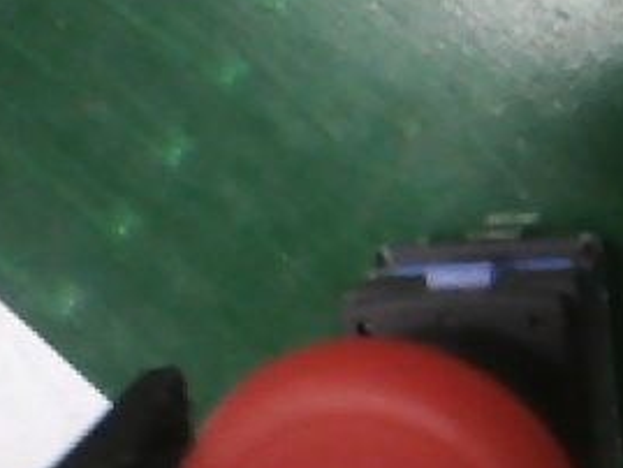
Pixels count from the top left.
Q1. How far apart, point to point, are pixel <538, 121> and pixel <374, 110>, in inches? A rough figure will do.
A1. 1 in

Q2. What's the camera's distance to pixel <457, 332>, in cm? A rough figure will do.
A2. 11 cm

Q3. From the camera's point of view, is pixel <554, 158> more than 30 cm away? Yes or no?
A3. No

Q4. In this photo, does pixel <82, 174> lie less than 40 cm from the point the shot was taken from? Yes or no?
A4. Yes

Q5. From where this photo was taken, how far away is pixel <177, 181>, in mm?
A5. 178 mm

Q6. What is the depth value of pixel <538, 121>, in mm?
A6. 159 mm

